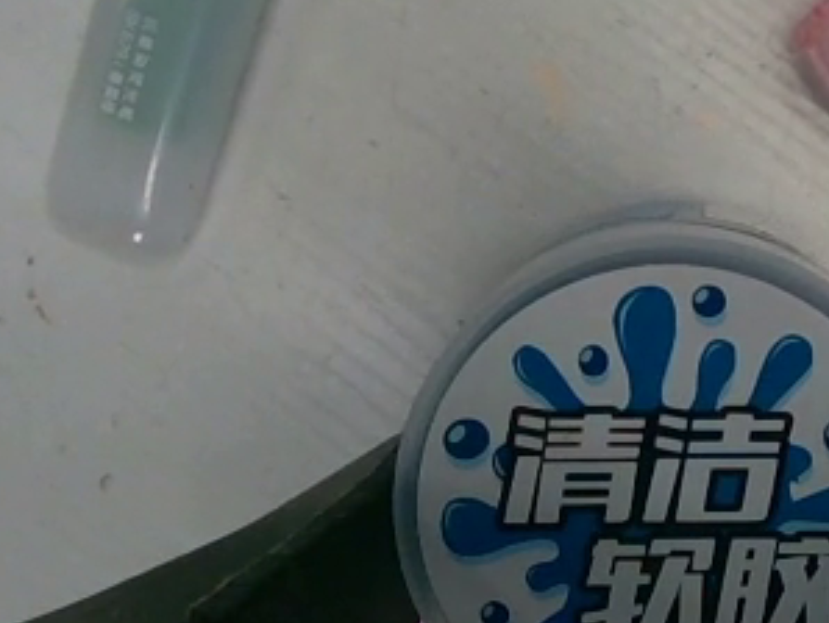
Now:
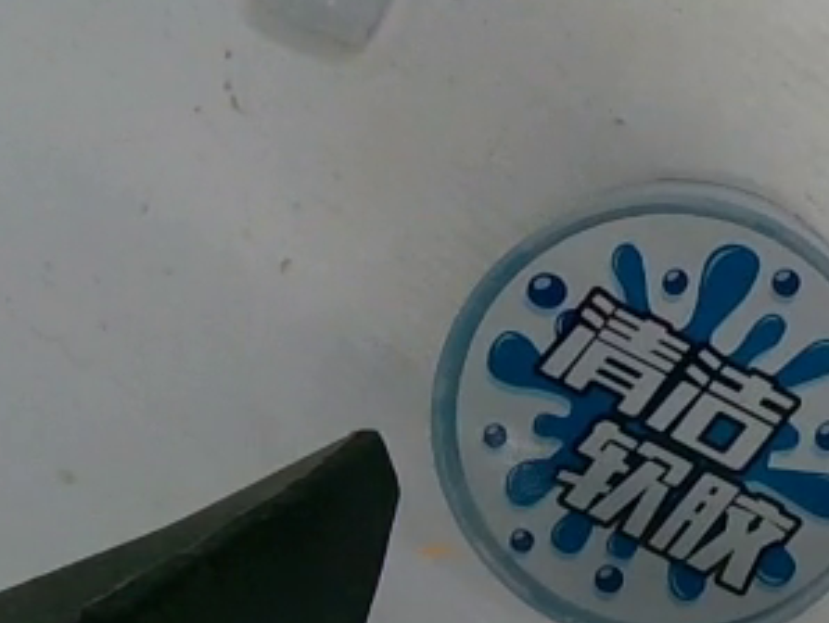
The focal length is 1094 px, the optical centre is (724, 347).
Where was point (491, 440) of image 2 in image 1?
moved
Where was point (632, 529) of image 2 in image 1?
moved
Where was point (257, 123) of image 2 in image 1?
[67, 334]
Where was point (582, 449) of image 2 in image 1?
moved
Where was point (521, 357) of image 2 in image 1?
moved
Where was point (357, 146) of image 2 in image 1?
[180, 354]
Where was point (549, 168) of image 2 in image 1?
[390, 372]
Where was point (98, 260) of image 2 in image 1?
out of view
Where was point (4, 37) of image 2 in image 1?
out of view
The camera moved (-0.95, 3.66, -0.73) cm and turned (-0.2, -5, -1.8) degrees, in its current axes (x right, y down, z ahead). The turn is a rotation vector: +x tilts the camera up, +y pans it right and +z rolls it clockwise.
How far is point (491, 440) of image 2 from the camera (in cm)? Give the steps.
Match in image 1: it moved, so can't triangulate
Estimated depth ≈ 14.8 cm
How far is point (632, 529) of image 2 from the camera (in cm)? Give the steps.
Match in image 1: it moved, so can't triangulate
Estimated depth ≈ 15.0 cm
